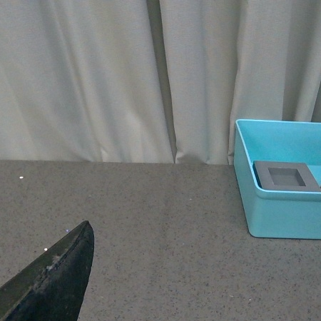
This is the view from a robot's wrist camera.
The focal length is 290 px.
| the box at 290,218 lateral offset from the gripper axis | 15.1 cm right. |
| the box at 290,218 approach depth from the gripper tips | 25.3 cm. |
